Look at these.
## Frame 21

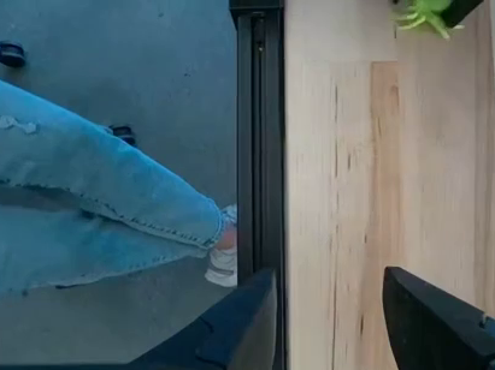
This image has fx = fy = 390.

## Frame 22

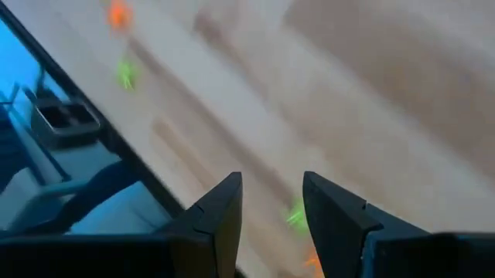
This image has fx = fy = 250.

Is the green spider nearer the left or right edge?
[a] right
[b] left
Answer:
b
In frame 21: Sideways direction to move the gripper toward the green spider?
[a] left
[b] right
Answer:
b
